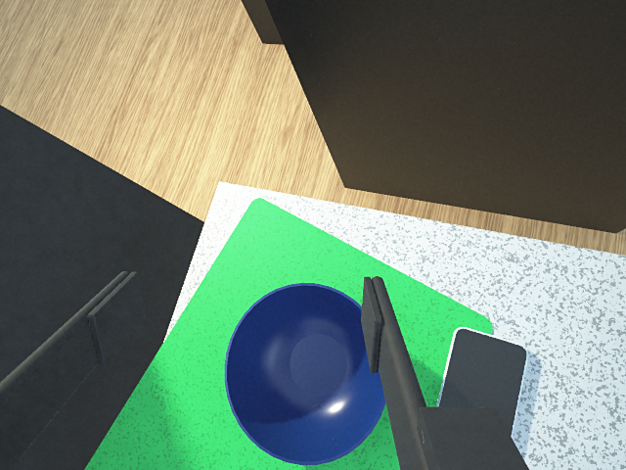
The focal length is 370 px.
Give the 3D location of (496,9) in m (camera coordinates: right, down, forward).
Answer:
(0.248, -0.305, 0.500)

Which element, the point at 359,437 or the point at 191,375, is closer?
the point at 359,437

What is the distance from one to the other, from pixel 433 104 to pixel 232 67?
3.801ft

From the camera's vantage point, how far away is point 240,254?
51.4 centimetres

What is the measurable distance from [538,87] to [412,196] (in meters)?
0.627

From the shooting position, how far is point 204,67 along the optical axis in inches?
64.91

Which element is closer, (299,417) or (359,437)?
(359,437)

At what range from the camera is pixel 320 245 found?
48.9 centimetres

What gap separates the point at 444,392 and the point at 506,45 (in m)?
0.500

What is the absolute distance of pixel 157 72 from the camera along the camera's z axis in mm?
1711

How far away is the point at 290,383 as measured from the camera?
44.5cm

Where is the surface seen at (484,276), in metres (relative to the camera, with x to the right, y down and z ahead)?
(0.200, 0.048, 0.430)

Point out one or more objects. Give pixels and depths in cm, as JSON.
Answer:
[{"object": "bowl", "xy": [302, 375], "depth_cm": 44.6}, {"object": "phone", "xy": [484, 374], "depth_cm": 39.5}]

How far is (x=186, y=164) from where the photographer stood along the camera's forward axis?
5.021ft

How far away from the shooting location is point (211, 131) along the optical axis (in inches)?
60.73

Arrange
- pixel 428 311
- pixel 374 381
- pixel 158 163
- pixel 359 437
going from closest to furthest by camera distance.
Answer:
pixel 359 437
pixel 374 381
pixel 428 311
pixel 158 163

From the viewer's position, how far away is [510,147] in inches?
31.62

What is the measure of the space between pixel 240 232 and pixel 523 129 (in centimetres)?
59.8
